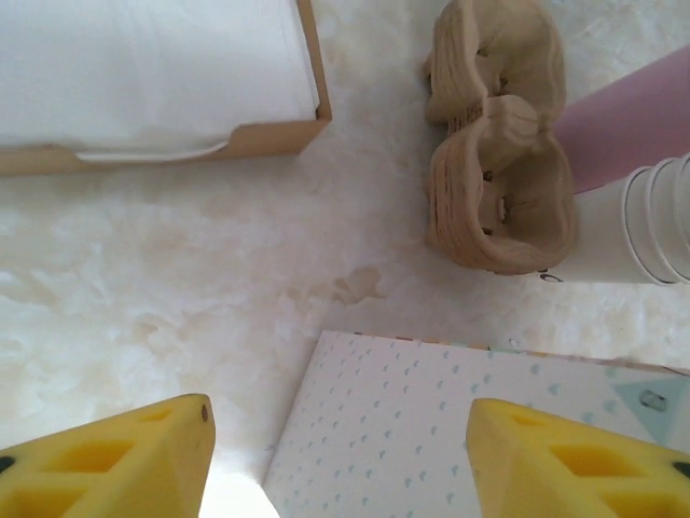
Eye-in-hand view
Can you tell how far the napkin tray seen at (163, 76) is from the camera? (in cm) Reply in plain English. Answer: Approximately 23.2 centimeters.
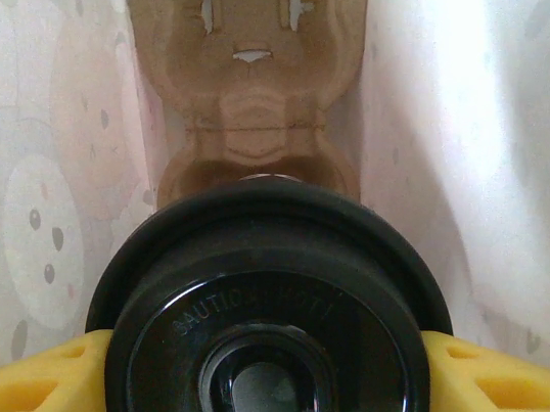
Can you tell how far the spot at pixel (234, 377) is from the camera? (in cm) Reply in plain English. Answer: Approximately 7.8 centimeters.
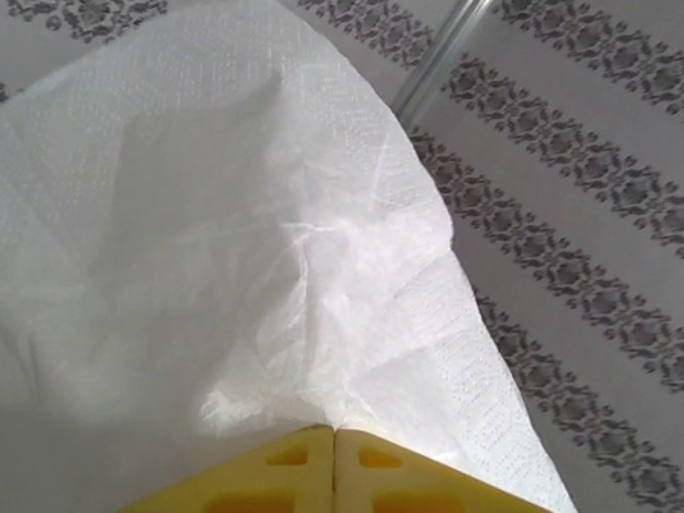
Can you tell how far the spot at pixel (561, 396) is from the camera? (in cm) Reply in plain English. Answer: Approximately 81.0 centimeters.
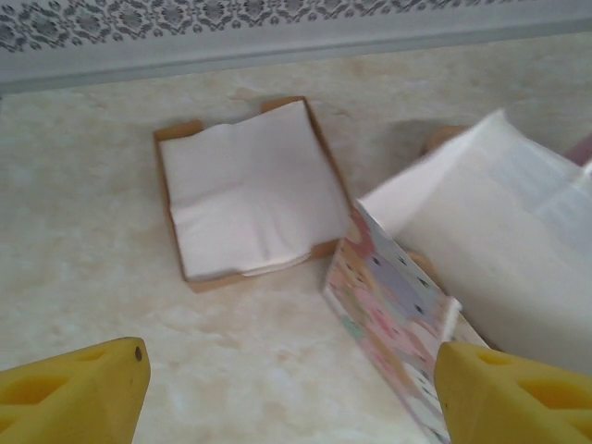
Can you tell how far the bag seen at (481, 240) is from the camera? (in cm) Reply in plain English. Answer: Approximately 30.7 centimeters.
